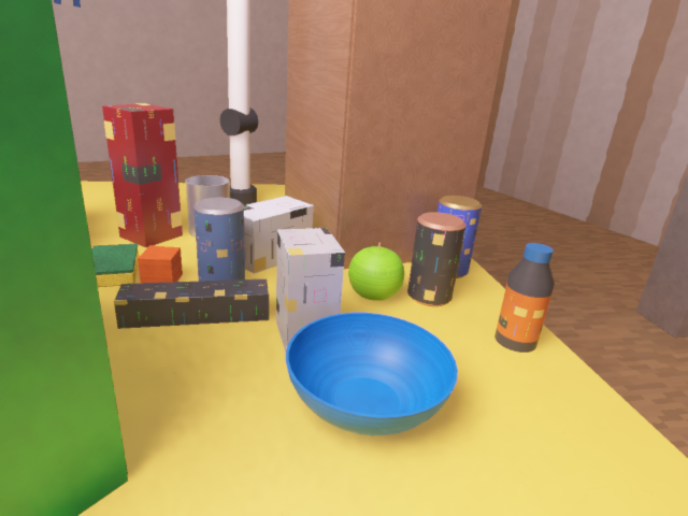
Where along the depth axis is the bottle @ (526, 300), counting from the camera, in centimetres? Answer: The camera is 54.4 cm from the bottle @ (526, 300).
So how far away from us is the surface at (48, 208) in this picture, in centimetres? Answer: It's roughly 26.0 cm from the lens.
For the surface at (378, 428) and the box @ (306, 278), whose distance to the camera is larger? Answer: My answer is the box @ (306, 278).
